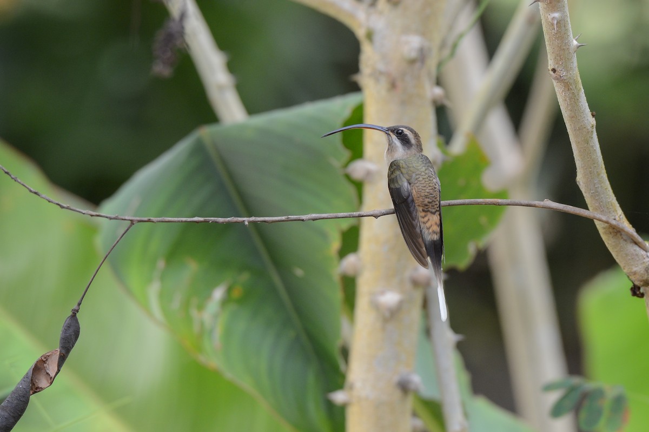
Please tell me the depth of the hummingbird as seen from the camera. I need it in mm.
Answer:
Depth: 500 millimeters.
distance from camera to point (384, 95) in mm?
Answer:
740 millimeters.
Is point (416, 65) out past 300 millimeters from the camera? Answer yes or no.
Answer:
yes
Would you say point (410, 204) is behind point (398, 92), depth-wise, from the camera's view? Answer yes or no.
Answer:
no
How far off is point (398, 92) from point (416, 65) in mm?
Answer:
About 25 millimeters.
